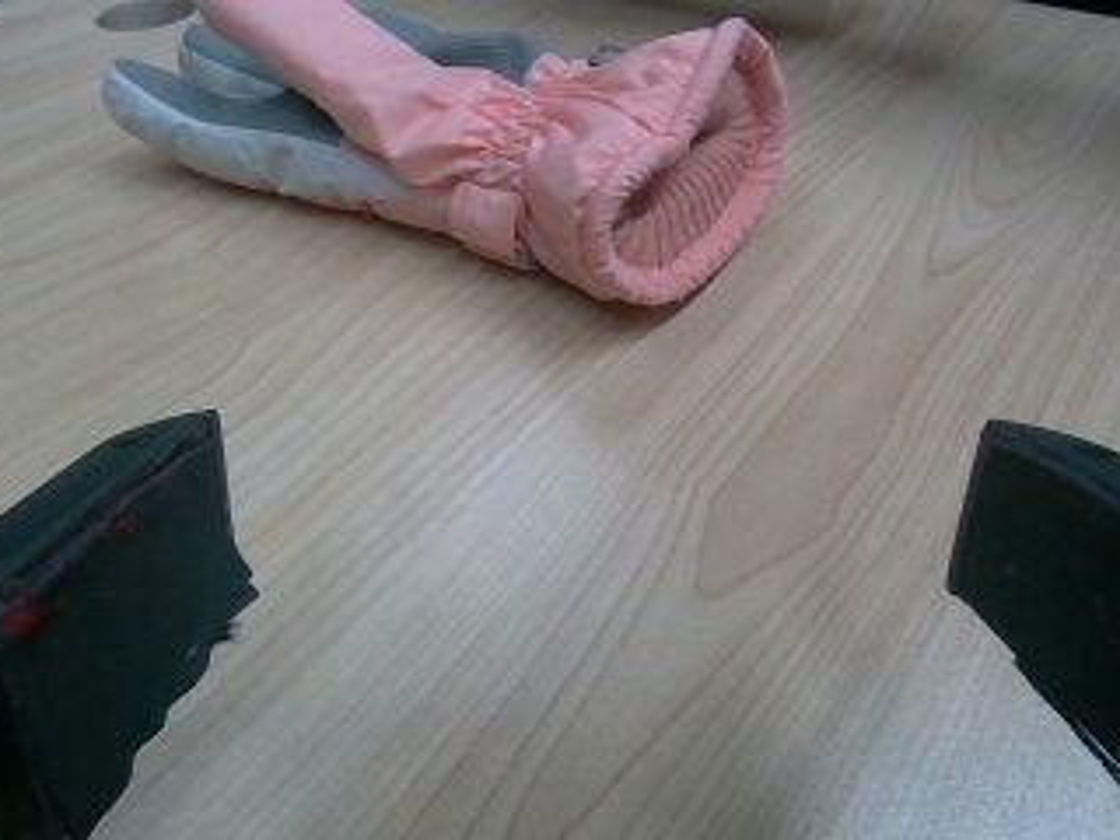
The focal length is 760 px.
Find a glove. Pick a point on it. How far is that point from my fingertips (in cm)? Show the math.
Where the fingertips would meet: pixel (586, 471), depth ≈ 11.4 cm
Glove: pixel (596, 169), depth ≈ 17.8 cm
Ahead = object depth - fingertip depth = 17.8 - 11.4 = 6.4 cm
Right of the fingertips ≈ 0.8 cm
Down from the fingertips ≈ -6.6 cm
Distance = sqrt(ahead^2 + right^2 + down^2) = sqrt(6.4^2 + 0.8^2 + (-6.6)^2) = 9.2 cm
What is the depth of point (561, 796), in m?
0.12
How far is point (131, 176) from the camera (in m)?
0.27
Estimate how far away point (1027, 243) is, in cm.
22.2
